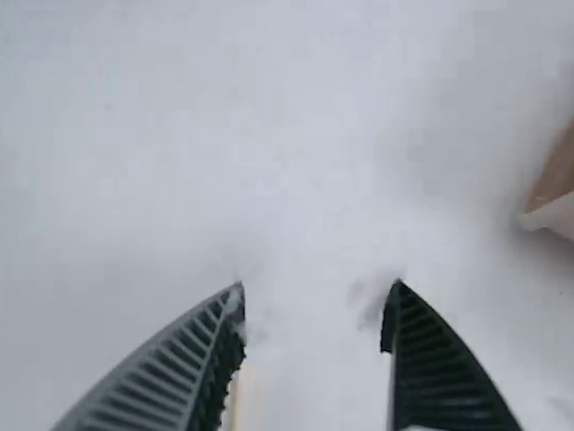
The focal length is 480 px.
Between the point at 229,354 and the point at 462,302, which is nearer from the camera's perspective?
the point at 229,354

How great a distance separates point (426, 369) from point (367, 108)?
12.3 cm

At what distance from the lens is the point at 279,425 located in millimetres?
182

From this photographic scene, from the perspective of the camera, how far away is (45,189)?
200 millimetres

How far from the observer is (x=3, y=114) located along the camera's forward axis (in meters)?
0.213

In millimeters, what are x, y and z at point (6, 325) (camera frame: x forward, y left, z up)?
(196, 117, -46)

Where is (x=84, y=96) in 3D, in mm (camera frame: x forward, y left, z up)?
(212, 92, 54)

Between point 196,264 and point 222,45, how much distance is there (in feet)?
0.323

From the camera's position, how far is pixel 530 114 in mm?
195

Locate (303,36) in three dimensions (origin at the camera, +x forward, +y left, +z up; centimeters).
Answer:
(20.7, -0.7, 7.8)

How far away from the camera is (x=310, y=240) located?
0.626 ft

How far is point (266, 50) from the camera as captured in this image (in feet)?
0.686

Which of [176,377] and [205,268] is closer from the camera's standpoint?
[176,377]

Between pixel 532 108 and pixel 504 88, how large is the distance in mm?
13

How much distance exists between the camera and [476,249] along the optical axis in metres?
0.190

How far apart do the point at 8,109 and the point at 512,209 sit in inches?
8.71

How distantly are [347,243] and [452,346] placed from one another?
0.087m

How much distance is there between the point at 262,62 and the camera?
208mm

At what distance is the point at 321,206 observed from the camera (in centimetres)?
19.3

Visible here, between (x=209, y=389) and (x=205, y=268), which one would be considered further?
(x=205, y=268)
